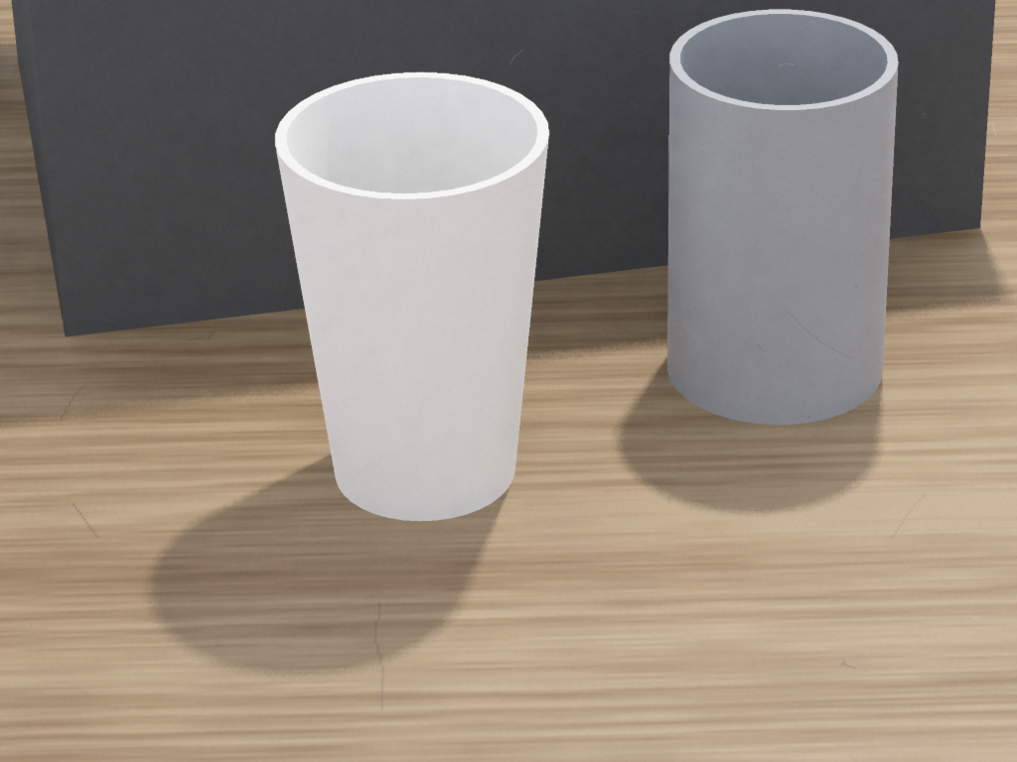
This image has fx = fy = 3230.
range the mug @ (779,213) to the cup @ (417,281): 11.7 cm
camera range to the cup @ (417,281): 86.9 cm
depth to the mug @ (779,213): 92.2 cm
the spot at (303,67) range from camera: 98.0 cm
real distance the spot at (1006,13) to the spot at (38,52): 40.4 cm
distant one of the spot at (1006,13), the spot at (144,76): the spot at (1006,13)
